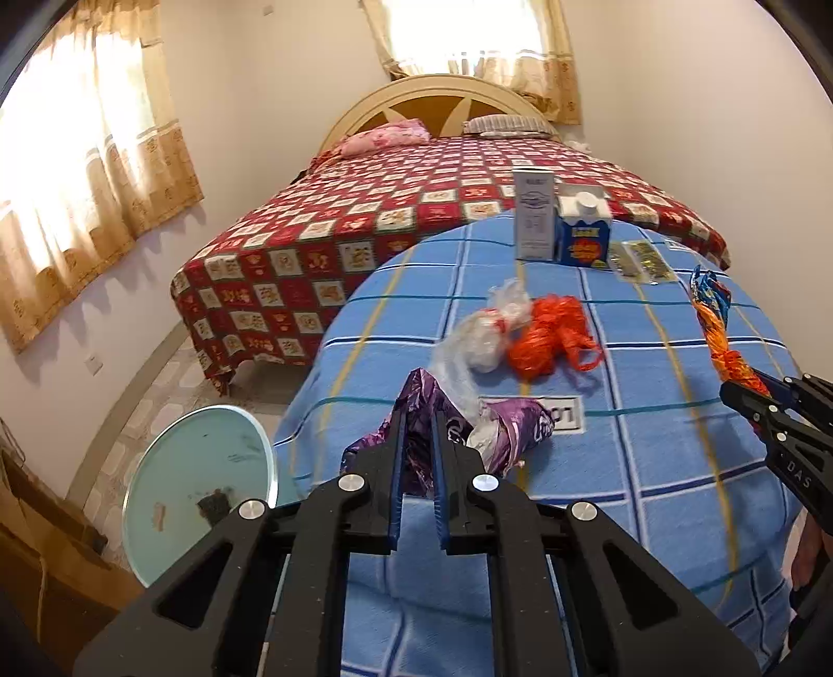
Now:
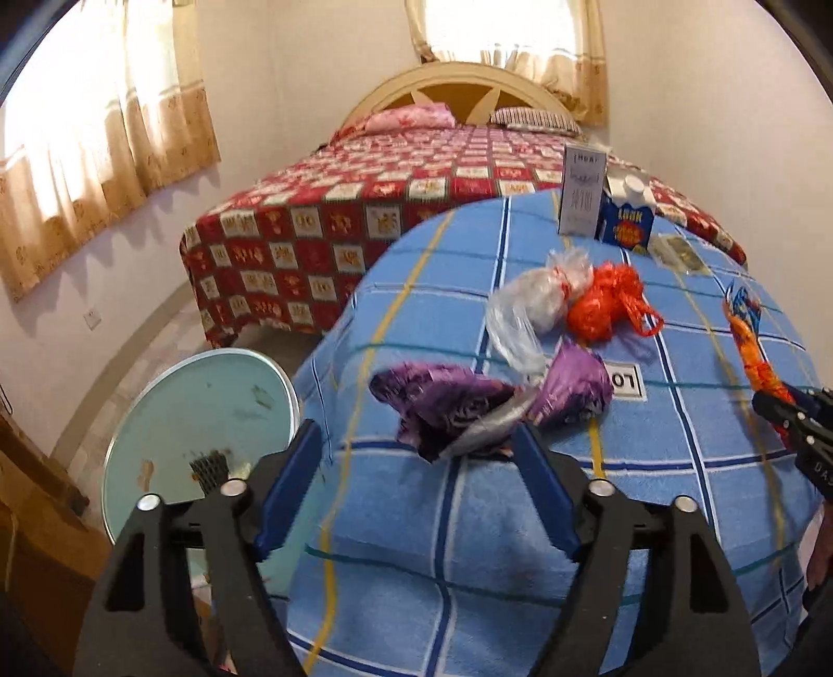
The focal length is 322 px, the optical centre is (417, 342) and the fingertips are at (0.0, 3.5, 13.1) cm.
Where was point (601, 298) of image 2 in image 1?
[538, 336]
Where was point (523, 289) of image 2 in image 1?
[462, 336]
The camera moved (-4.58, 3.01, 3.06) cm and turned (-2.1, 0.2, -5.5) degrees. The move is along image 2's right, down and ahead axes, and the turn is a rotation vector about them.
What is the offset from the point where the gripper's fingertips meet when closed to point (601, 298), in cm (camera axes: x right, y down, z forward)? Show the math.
In image 1: (538, 336)
Lens distortion: too large to triangulate
Depth ≈ 22.9 cm
Right of the camera ≈ 15.0 cm
Down from the camera ≈ -3.6 cm
From the fingertips = (right, down, depth) - fingertips = (15.0, -3.6, 22.9) - (0.0, 3.5, 13.1) = (15.0, -7.1, 9.8) cm
Is that point where the fingertips would close? no
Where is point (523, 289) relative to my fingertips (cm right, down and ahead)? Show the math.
In image 1: (462, 336)
Lens distortion: too large to triangulate
Depth ≈ 23.8 cm
Right of the camera ≈ 8.3 cm
Down from the camera ≈ -4.2 cm
From the fingertips = (right, down, depth) - fingertips = (8.3, -4.2, 23.8) - (0.0, 3.5, 13.1) = (8.3, -7.7, 10.7) cm
Is that point where the fingertips would close? no
